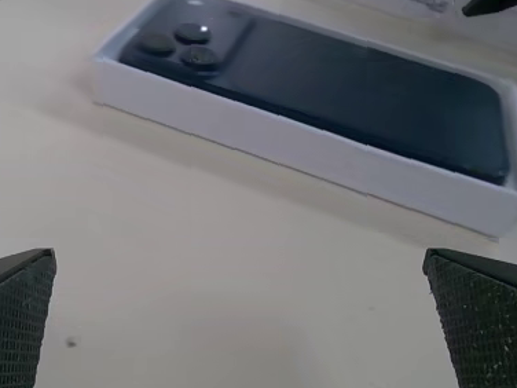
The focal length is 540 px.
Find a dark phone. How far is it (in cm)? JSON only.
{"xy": [216, 63], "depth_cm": 21.2}
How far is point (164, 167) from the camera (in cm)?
20.4
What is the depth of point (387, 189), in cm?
20.4
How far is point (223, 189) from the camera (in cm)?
20.1
